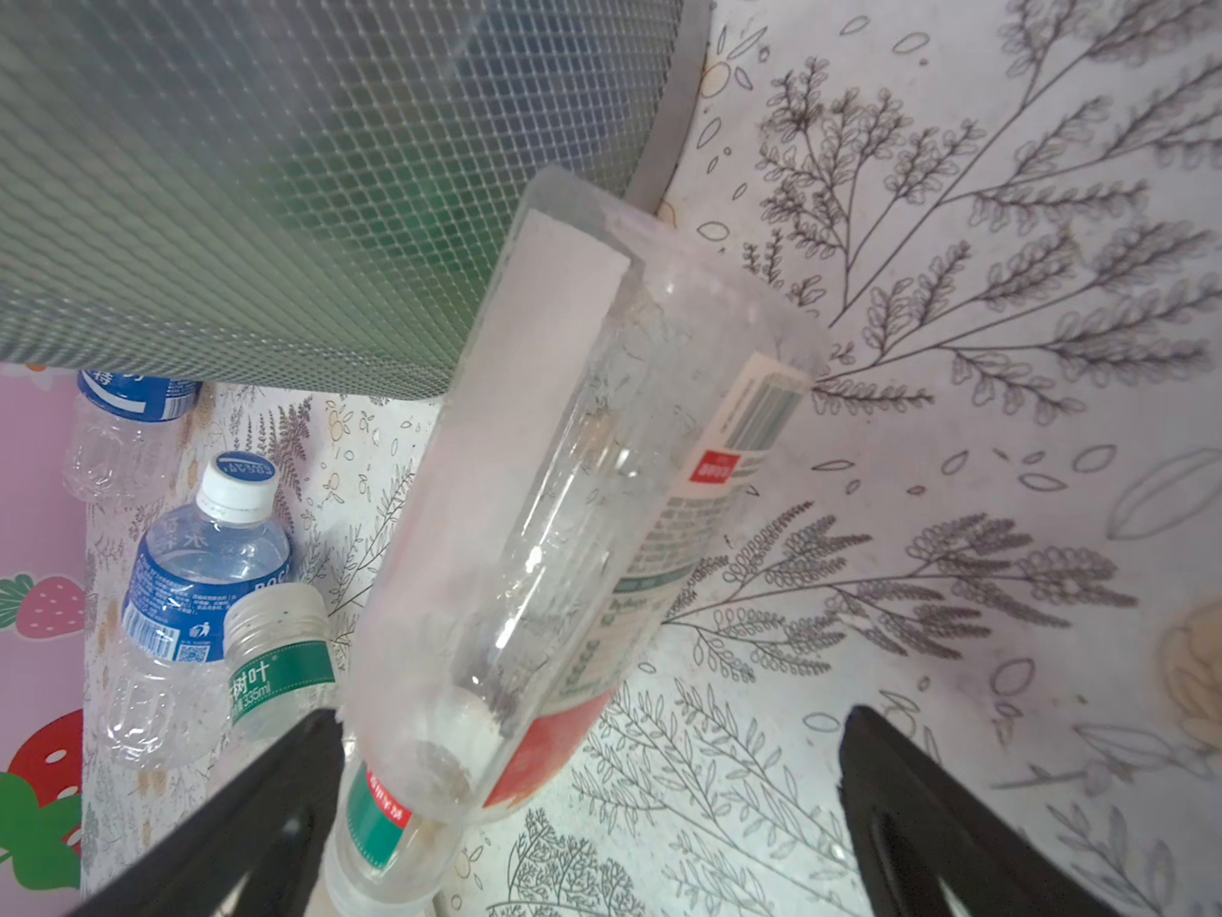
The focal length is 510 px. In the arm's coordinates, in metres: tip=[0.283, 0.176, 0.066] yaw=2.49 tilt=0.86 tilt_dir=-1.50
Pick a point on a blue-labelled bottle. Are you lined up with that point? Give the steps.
Blue-labelled bottle: pixel (211, 552)
Spot straight below the gripper: (713, 671)
Error right in the picture ≈ -0.233 m
Error up in the picture ≈ 0.025 m
Picture right, in the arm's axes = (cos(yaw), sin(yaw)) = (cos(2.49), sin(2.49)) = (-0.795, 0.606)
Picture up, in the arm's axes = (-sin(yaw), cos(yaw)) = (-0.606, -0.795)
Move = error right × picture right + error up × picture up = -0.233 × (-0.795, 0.606) + 0.025 × (-0.606, -0.795) = (0.170, -0.161) m
Target = tip + move = (0.283, 0.176) + (0.170, -0.161) = (0.453, 0.015) m
Distance to move = √(0.170² + (-0.161)²) = 0.234 m
Lined up (within 0.02 m)? 0.234 ≥ 0.02, so no
